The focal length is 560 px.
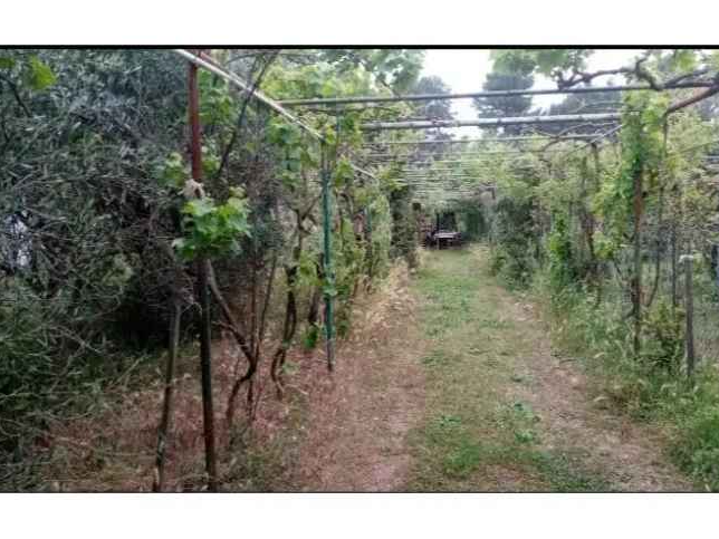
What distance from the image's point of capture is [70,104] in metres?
2.99

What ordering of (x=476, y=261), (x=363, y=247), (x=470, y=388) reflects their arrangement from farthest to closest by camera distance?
(x=476, y=261) → (x=363, y=247) → (x=470, y=388)

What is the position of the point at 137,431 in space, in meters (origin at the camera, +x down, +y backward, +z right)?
(1.01, -3.55, -1.39)

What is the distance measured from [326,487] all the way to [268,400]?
1324mm

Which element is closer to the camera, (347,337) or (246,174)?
(246,174)

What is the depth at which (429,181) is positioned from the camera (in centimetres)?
1317

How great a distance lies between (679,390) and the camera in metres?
3.95

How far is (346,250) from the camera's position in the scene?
21.7ft

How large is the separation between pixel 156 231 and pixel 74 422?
3.75 feet

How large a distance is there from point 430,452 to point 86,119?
2.87 m

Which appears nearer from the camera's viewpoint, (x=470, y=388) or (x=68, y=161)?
(x=68, y=161)

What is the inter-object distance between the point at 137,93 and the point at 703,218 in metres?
4.75

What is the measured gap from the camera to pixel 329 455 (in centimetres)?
358

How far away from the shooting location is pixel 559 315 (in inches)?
281

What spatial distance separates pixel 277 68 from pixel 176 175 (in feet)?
6.20

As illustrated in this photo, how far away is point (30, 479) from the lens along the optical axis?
264 cm

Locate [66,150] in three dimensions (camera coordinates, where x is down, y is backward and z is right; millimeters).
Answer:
(-589, -2806, -1444)

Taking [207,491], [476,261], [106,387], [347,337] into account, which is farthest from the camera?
[476,261]

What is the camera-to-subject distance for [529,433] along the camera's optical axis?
386 cm

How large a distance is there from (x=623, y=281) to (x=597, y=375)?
1.36m

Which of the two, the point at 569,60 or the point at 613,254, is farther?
the point at 613,254

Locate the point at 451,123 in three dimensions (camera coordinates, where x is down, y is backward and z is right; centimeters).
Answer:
(-131, -496, 82)

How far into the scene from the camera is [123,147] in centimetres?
323
